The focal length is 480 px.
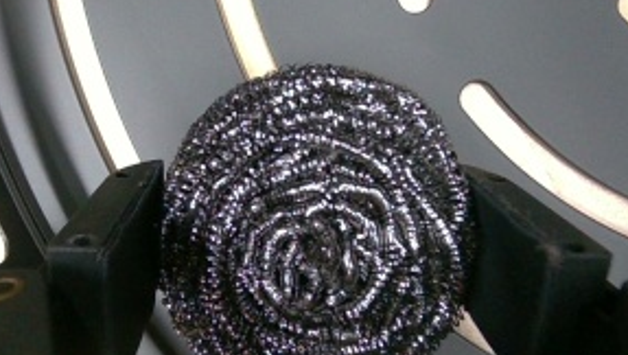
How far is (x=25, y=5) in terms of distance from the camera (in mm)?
109

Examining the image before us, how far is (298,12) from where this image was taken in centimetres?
11.5

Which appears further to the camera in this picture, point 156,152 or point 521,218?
point 156,152

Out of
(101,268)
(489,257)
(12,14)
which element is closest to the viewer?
(101,268)

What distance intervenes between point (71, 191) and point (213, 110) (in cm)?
6.2

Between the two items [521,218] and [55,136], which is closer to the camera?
[521,218]

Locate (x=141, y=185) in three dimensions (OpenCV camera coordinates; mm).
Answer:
(-31, 1, 81)

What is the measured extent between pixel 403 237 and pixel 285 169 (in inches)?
0.73

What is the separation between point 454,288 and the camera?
71mm

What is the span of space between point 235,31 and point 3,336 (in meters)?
0.084

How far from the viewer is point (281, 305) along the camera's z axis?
67mm

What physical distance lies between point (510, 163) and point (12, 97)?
12.5 cm

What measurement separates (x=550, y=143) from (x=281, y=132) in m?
0.081

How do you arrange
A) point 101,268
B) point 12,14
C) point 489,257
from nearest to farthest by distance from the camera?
point 101,268 → point 489,257 → point 12,14

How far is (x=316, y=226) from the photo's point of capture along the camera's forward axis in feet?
0.216

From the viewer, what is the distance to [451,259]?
0.232 feet

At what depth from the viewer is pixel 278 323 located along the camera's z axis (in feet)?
0.223

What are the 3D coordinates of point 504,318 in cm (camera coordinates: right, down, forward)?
(2.9, 2.2, 7.8)

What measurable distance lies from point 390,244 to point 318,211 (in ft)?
0.035

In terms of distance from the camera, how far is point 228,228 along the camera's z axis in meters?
0.067

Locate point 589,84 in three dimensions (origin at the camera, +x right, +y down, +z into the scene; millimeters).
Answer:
(65, -22, 120)

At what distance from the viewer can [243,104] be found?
0.233 feet

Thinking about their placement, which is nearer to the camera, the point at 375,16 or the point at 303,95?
the point at 303,95
